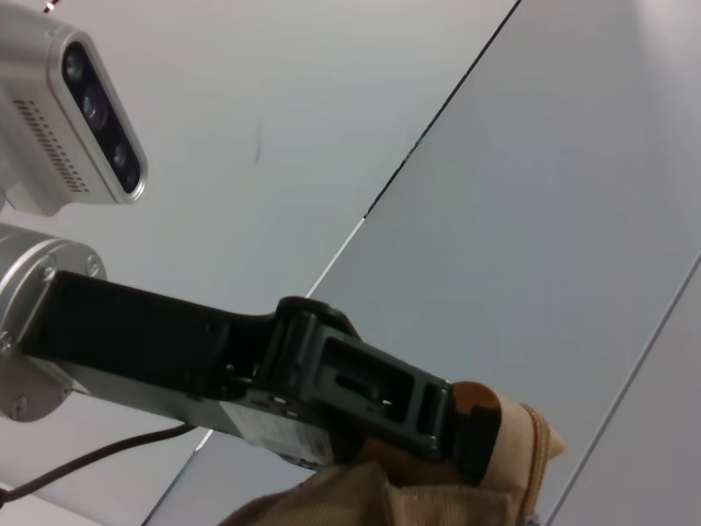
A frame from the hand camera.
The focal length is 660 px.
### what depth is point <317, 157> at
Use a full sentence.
The distance between the lens and point <317, 157> is 70.4 centimeters.

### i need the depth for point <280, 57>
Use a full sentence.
Point <280, 57> lies at roughly 68.3 centimeters from the camera.

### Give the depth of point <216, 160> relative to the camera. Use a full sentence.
Point <216, 160> appears at a camera distance of 65.4 centimeters.

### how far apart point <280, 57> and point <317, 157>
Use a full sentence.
A string stretched from point <280, 57> to point <317, 157> would measure 10.6 centimeters.

